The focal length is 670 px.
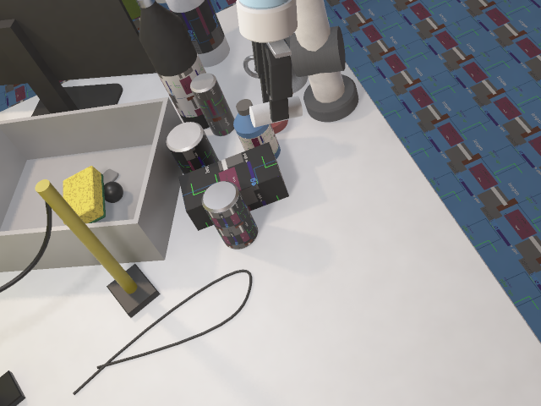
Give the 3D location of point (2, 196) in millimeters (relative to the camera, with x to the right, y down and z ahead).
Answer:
(-562, -13, 1414)

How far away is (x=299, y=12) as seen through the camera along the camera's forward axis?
1.157 meters

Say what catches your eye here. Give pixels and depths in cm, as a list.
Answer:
- box (241, 171): 122.8 cm
- bottle (172, 57): 126.4 cm

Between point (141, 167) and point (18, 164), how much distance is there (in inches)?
11.72

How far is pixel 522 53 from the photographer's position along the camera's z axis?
2258 millimetres

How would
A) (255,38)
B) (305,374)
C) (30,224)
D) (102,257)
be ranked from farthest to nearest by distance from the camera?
1. (30,224)
2. (102,257)
3. (305,374)
4. (255,38)

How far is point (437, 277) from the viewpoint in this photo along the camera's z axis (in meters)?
1.068

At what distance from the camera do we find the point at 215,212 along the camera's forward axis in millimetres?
1114

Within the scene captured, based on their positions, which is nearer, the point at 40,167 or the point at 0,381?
the point at 0,381

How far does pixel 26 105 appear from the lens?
5.365 feet

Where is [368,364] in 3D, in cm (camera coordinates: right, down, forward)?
(14.7, 24.2, 101.3)

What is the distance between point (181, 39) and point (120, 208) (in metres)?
0.352

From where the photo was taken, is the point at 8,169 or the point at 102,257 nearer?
the point at 102,257

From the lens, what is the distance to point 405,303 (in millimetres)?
1056

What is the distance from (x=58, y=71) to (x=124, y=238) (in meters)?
0.473

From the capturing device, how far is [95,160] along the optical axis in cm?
144.6

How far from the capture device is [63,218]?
101.4 centimetres

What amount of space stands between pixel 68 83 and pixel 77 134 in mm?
280
